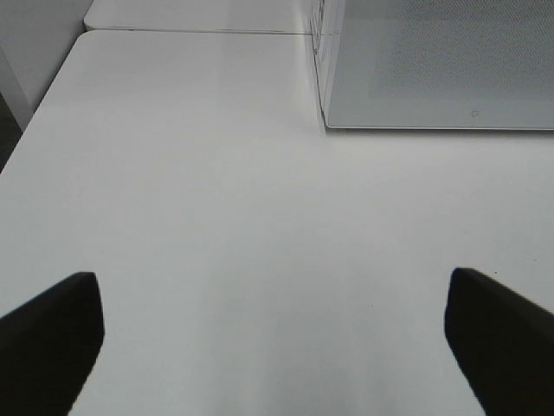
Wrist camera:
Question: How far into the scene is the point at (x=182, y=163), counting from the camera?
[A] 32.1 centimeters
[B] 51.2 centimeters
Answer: [B]

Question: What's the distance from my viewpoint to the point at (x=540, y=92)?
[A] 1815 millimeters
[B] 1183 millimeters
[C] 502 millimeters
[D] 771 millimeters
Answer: [C]

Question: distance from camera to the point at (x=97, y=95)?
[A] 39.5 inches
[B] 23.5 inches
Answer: [B]

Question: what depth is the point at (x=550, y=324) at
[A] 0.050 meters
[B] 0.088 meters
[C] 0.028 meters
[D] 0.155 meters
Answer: [B]

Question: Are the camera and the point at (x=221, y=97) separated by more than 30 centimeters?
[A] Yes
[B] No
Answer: [A]

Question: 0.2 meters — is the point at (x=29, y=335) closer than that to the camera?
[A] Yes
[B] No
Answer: [A]

